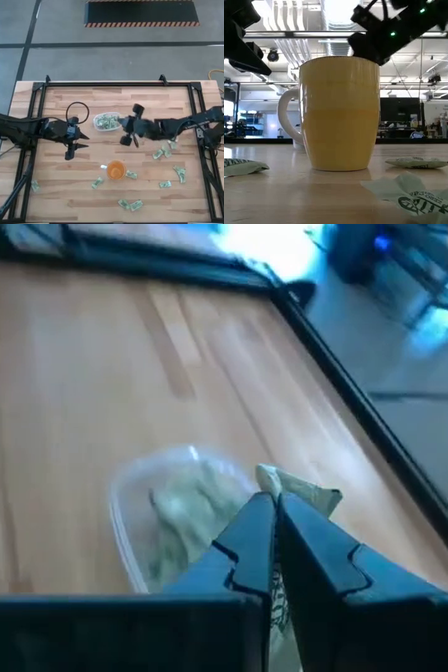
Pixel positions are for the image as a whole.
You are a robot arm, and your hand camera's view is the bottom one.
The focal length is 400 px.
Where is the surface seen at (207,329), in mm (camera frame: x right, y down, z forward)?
(-19, -139, 474)

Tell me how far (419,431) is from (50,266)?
6.738 feet

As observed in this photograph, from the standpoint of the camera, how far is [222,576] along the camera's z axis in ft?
0.206

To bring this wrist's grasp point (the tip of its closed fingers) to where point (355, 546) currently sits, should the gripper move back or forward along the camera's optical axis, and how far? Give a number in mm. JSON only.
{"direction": "back", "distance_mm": 35}

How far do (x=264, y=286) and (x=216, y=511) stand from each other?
1.354ft

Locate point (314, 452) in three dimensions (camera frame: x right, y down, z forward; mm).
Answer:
(88, 4, 389)

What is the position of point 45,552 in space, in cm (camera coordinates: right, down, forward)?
(-10.7, 6.3, 24.9)

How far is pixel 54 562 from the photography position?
0.247 meters

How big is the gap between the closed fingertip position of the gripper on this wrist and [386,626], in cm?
6.1

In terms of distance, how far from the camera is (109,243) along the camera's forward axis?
490mm

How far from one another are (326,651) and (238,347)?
42.9 cm

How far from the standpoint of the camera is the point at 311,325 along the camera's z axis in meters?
0.534

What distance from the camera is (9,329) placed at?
0.367 metres

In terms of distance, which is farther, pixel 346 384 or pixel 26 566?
pixel 346 384

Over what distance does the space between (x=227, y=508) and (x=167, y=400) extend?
0.496ft

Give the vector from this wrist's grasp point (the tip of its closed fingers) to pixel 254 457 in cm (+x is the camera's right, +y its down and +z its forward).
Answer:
(1.1, -1.0, 25.1)

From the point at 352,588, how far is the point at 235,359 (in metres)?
0.410

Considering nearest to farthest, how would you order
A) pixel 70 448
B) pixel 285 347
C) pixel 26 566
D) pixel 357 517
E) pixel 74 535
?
pixel 26 566, pixel 74 535, pixel 70 448, pixel 357 517, pixel 285 347

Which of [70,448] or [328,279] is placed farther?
[328,279]

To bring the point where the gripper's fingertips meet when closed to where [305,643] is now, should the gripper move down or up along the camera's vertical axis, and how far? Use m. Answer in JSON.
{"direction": "down", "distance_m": 0.021}

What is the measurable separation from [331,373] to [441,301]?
3.423 meters

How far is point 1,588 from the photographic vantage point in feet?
0.751

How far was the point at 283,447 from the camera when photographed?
0.381 metres

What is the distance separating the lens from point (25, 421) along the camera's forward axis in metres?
0.308

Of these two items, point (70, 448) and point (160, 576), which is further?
point (70, 448)

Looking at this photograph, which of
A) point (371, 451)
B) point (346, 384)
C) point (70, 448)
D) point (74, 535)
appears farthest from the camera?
point (346, 384)

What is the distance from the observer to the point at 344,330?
263.3cm
